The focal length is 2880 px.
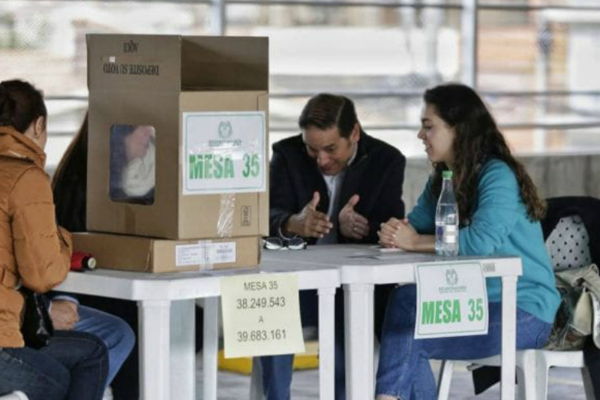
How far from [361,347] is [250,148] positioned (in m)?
0.72

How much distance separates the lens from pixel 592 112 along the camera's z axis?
1683 centimetres

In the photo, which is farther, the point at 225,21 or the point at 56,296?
the point at 225,21

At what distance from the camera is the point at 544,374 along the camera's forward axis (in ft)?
28.9

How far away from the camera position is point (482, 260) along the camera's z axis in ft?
26.9

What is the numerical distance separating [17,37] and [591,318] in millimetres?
4957

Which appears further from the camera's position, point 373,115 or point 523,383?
point 373,115

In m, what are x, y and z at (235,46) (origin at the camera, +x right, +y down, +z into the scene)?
(-0.18, -0.42, 7.79)

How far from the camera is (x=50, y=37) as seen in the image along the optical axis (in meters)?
13.4

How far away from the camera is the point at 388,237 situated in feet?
28.5

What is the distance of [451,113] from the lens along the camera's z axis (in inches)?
350

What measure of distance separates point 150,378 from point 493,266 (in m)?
1.39

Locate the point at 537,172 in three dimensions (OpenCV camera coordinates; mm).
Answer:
(1281, -150, 15555)

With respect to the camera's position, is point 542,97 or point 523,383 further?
point 542,97

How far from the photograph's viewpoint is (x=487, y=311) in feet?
27.1

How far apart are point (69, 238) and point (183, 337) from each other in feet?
3.98

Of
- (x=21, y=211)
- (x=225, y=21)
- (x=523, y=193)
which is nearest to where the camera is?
(x=21, y=211)

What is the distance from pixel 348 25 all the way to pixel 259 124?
7.79m

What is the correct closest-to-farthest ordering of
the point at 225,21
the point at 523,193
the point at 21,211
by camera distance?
the point at 21,211, the point at 523,193, the point at 225,21

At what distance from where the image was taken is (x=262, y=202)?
7.61m

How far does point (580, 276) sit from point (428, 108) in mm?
726

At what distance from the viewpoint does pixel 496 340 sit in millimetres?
8555

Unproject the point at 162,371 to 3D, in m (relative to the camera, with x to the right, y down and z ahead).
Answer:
(-0.34, 0.43, 7.20)
